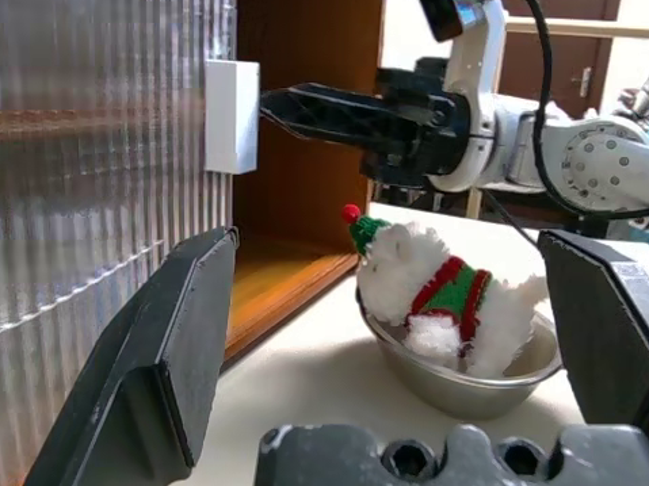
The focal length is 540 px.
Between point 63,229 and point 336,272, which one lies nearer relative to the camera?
point 63,229

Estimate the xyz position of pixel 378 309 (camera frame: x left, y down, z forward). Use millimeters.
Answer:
(-36, 43, 349)

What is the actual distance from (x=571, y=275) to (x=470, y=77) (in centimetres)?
24.7

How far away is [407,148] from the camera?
314 mm

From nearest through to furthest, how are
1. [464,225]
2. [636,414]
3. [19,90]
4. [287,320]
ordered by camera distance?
[636,414], [19,90], [287,320], [464,225]

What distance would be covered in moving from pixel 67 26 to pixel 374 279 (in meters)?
0.221

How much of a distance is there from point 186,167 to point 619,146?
253mm

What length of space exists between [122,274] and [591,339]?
0.746 feet

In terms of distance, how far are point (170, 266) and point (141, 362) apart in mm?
22

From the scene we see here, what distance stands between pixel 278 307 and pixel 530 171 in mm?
202

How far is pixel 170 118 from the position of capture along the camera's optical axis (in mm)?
274

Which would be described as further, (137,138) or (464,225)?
(464,225)

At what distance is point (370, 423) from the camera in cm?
30.2

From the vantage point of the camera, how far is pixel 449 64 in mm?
323

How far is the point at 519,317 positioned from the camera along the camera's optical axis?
12.50 inches

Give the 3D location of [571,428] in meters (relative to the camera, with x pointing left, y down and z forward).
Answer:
(-0.028, 0.021, 0.060)

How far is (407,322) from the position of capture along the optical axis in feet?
1.110

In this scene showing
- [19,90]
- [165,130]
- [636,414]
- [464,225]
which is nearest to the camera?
[636,414]

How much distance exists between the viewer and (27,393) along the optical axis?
22.9 cm

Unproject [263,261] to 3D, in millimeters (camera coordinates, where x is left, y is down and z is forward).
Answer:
(55, 17, 495)

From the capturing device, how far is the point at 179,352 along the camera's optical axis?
0.075m

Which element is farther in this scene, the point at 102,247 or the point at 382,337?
the point at 382,337

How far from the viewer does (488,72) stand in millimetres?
309
